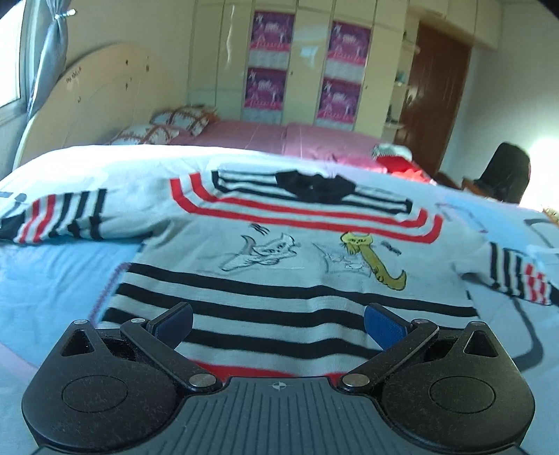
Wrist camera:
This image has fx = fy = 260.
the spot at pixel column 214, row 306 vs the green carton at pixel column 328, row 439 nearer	not in the image
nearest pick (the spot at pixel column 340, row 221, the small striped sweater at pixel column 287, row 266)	the small striped sweater at pixel column 287, row 266
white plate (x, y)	can't see any white plate
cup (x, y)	not found
